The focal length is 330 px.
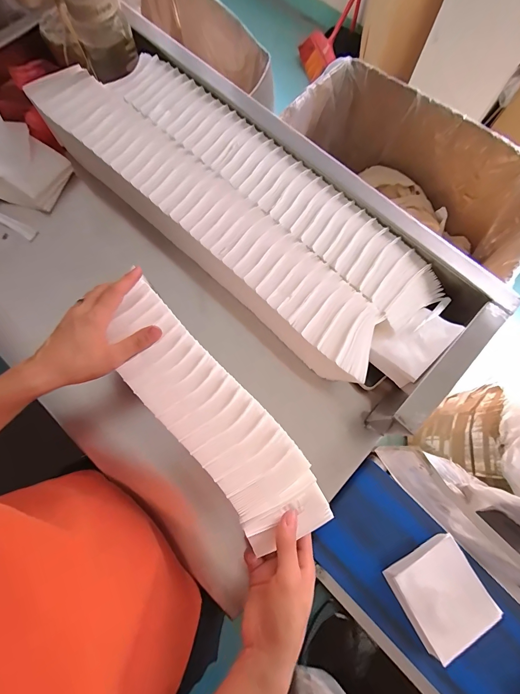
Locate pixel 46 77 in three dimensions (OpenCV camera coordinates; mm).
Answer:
(-330, -416, 506)

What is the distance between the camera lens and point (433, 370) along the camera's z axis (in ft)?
1.277

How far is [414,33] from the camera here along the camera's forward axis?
1249 mm

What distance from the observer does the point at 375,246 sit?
17.24 inches

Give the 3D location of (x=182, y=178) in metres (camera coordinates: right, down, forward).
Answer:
(-0.110, -0.240, 0.465)

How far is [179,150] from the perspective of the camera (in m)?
0.478

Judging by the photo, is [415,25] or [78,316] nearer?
[78,316]

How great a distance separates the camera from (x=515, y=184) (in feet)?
2.422

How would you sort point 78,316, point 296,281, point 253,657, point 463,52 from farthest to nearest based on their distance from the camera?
point 463,52 → point 296,281 → point 78,316 → point 253,657

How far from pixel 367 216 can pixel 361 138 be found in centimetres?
56.7

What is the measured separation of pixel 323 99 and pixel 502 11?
847 millimetres

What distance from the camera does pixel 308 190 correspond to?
0.461 m

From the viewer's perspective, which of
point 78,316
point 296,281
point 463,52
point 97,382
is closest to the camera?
point 78,316

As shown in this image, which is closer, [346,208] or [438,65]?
[346,208]

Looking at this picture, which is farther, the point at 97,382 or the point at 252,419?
the point at 97,382

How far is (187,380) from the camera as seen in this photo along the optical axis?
1.264 feet

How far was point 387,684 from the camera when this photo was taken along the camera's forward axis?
0.803 meters

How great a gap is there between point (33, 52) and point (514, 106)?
1.545 m

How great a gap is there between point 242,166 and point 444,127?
577 millimetres

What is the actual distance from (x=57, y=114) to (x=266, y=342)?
45.9 cm

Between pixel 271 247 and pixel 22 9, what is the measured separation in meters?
0.567

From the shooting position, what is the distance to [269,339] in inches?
20.38

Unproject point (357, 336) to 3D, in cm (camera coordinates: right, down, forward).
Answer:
(12.2, -1.3, 40.7)
